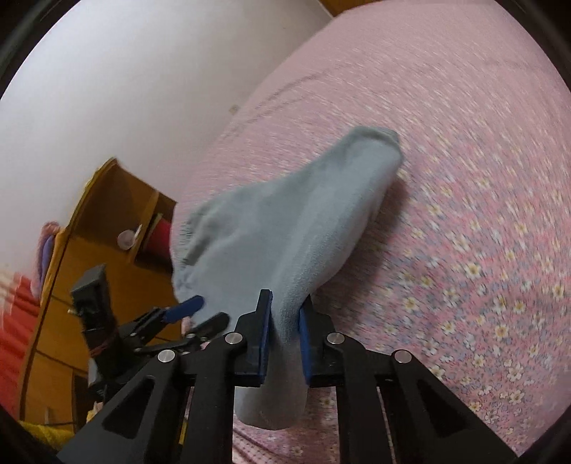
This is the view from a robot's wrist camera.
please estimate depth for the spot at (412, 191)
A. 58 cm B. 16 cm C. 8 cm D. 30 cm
B. 16 cm
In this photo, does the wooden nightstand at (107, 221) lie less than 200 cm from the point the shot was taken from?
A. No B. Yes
B. Yes
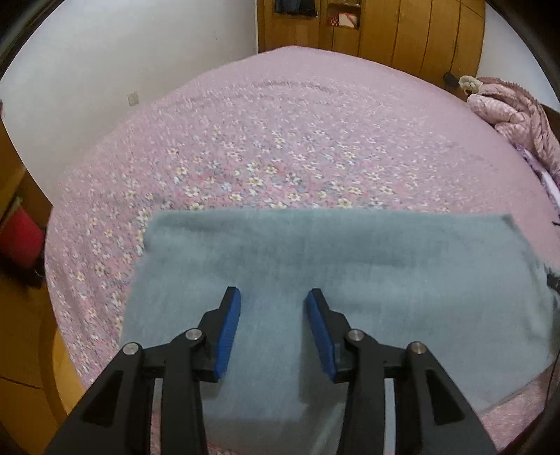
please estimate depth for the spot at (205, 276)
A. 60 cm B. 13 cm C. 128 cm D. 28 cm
B. 13 cm
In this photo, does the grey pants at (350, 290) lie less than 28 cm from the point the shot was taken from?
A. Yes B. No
A. Yes
